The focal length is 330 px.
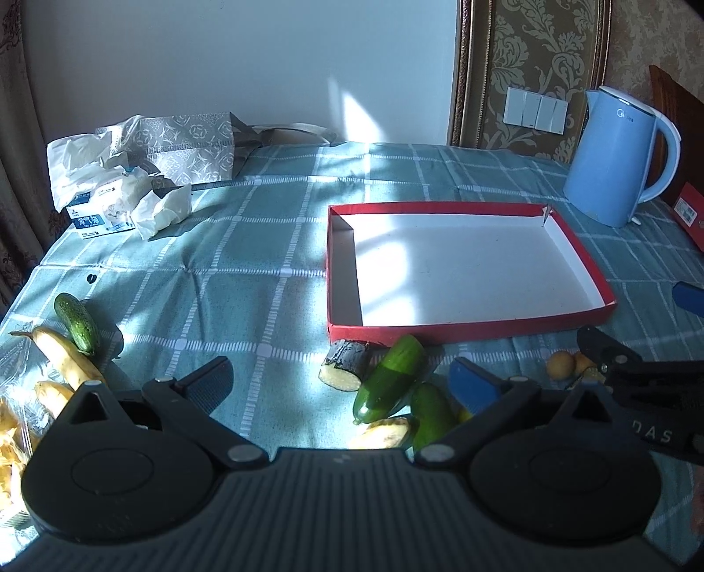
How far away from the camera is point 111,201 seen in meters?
0.393

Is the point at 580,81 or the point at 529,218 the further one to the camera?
the point at 580,81

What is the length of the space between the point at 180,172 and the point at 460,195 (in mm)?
460

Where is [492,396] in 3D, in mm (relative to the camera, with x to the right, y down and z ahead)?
(49, 38, 94)

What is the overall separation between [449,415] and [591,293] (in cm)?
25.2

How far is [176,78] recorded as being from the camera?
0.639 metres

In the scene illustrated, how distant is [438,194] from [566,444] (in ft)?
1.514

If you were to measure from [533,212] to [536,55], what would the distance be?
1.460 feet

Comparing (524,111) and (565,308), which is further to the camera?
(524,111)

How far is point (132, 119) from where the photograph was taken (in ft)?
1.482

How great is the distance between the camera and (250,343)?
0.930 feet

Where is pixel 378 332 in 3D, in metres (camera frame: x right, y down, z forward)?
(0.030, 0.043, 0.261)

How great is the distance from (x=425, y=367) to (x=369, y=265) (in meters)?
0.143

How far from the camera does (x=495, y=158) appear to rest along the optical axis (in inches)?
23.38

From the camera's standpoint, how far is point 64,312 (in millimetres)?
276

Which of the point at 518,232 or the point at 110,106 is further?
the point at 110,106

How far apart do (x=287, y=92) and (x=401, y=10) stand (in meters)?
0.334

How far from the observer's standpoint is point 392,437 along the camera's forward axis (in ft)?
0.623

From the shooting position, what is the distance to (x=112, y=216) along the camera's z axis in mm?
409

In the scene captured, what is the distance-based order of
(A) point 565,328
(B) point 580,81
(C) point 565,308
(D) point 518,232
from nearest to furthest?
(A) point 565,328 < (C) point 565,308 < (D) point 518,232 < (B) point 580,81

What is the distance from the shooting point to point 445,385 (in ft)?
0.848

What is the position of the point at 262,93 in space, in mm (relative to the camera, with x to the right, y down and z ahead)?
(-193, -448, 687)

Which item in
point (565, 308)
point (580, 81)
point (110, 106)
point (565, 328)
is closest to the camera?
point (565, 328)
